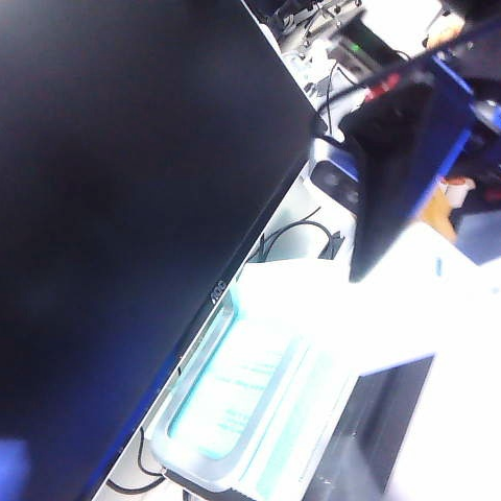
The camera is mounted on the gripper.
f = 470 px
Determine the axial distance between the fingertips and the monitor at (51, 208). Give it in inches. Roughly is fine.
11 in
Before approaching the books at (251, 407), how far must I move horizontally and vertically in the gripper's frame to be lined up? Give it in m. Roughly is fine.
0.05 m to the right, then 0.26 m down
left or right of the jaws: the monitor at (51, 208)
left
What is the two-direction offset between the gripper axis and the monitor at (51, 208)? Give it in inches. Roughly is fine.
5 in to the left, then 3 in down
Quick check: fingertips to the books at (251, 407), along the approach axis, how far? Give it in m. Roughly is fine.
0.25 m
